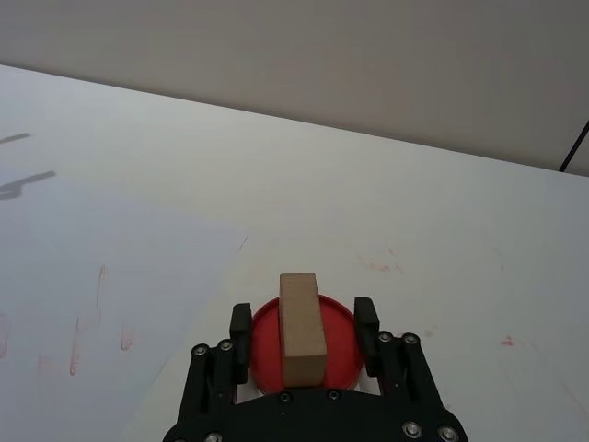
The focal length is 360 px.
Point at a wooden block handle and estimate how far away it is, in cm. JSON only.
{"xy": [302, 323], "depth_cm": 14.9}
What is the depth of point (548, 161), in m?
0.371
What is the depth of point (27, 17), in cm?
45.6
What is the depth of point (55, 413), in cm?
18.5
